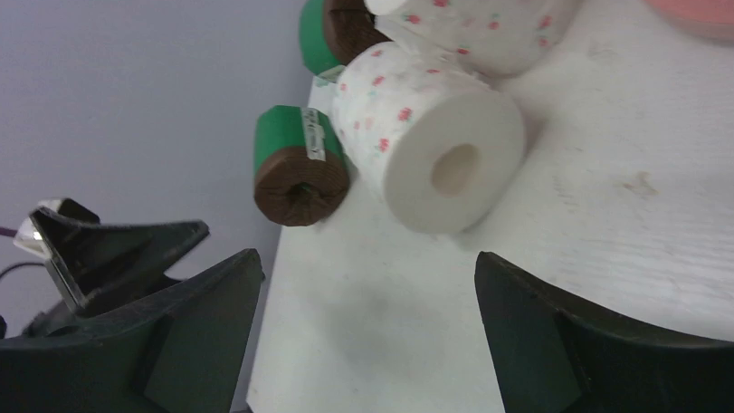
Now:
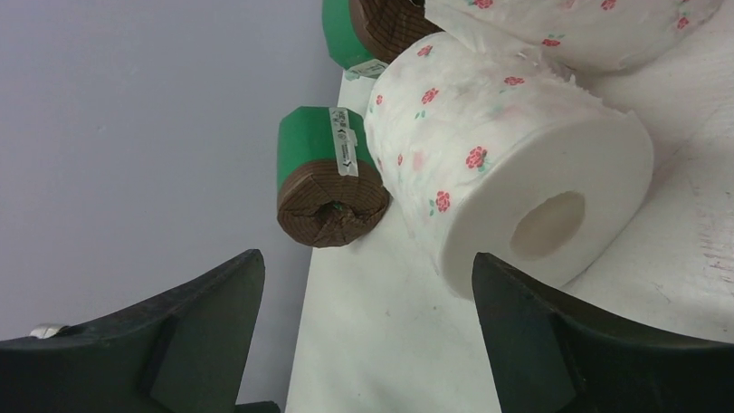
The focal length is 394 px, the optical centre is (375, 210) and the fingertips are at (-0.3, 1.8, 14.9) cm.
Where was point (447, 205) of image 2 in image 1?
[385, 146]
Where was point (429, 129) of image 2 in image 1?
[376, 102]
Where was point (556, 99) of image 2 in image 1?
[457, 81]
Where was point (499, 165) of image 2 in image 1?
[419, 117]
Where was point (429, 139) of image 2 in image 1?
[376, 107]
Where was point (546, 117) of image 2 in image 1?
[449, 90]
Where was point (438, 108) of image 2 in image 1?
[383, 88]
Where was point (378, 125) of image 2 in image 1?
[342, 104]
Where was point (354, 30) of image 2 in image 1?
[325, 42]
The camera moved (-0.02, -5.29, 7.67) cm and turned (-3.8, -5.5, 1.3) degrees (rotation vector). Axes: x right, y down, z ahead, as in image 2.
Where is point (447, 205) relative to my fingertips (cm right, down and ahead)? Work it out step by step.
In image 1: (385, 146)
Lens distortion: small
Corrected for the turn = (385, 146) rotated by (3.8, 5.5, -1.3) degrees = (422, 118)
Shift in y = 118 − 205 = -87 px
Pixels from centre = 118 − 210 = -92 px
Depth = (focal length × move down − pixels from centre × move ahead) ÷ shift = (394 × (-5.29) − (-92) × 7.67) ÷ (-87) = (-2084.26 − (-705.64)) ÷ (-87) = -1378.62 ÷ (-87) = 15.8 cm
Right of the camera = (x − centre x) × depth ÷ focal length = (447 − 375) × 15.8 ÷ 394 = 2.9 cm
Down from the camera = (y − centre y) × depth ÷ focal length = (205 − 210) × 15.8 ÷ 394 = -0.2 cm
Offset = (right, down, depth) − fingertips = (2.9, -0.2, 15.8) − (-0.3, 1.8, 14.9) = (3.2, -2.0, 0.9) cm
If I closed now, would that point be between the fingertips? no
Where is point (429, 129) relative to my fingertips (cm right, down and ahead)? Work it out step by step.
In image 1: (376, 102)
Lens distortion: small
Corrected for the turn = (376, 102) rotated by (3.8, 5.5, -1.3) degrees = (412, 72)
Shift in y = 72 − 129 = -57 px
Pixels from centre = 72 − 210 = -138 px
Depth = (focal length × move down − pixels from centre × move ahead) ÷ shift = (394 × (-5.29) − (-138) × 7.67) ÷ (-57) = (-2084.26 − (-1058.46)) ÷ (-57) = -1025.8 ÷ (-57) = 18.0 cm
Right of the camera = (x − centre x) × depth ÷ focal length = (429 − 375) × 18.0 ÷ 394 = 2.5 cm
Down from the camera = (y − centre y) × depth ÷ focal length = (129 − 210) × 18.0 ÷ 394 = -3.7 cm
Offset = (right, down, depth) − fingertips = (2.5, -3.7, 18.0) − (-0.3, 1.8, 14.9) = (2.8, -5.5, 3.1) cm
If I closed now, would that point be between the fingertips? no
